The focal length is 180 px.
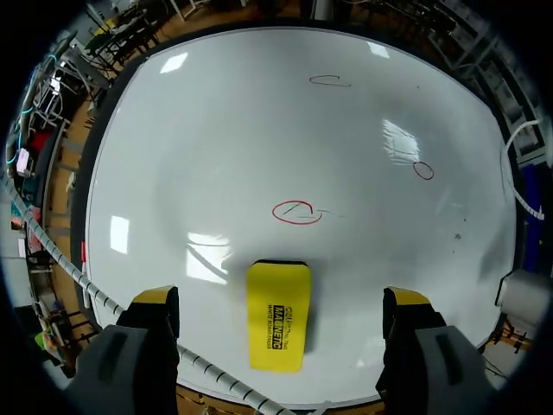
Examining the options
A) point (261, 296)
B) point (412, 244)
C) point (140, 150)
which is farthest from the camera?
point (140, 150)

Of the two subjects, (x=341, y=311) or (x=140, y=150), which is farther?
(x=140, y=150)

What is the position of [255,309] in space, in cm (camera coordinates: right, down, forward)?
(-2.0, 7.7, 12.9)

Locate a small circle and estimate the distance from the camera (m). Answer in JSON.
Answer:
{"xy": [422, 169], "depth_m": 0.157}

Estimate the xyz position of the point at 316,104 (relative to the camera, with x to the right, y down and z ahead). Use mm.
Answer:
(38, -116, 169)

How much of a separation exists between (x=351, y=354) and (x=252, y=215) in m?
0.183

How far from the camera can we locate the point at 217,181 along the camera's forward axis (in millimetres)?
166

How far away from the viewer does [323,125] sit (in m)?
0.167

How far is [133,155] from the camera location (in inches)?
7.00

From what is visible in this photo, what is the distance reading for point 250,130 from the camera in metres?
0.170

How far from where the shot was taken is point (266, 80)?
0.176 m

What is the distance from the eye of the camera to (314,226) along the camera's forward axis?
0.519 feet

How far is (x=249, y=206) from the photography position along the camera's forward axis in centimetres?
16.3

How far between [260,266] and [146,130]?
9.11 inches

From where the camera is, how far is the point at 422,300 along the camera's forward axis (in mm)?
63

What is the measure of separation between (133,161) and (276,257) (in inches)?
8.72

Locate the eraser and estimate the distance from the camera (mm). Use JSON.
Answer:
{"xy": [278, 316], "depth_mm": 126}

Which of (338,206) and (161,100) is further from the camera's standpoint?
(161,100)

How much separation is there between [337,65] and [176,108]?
218mm
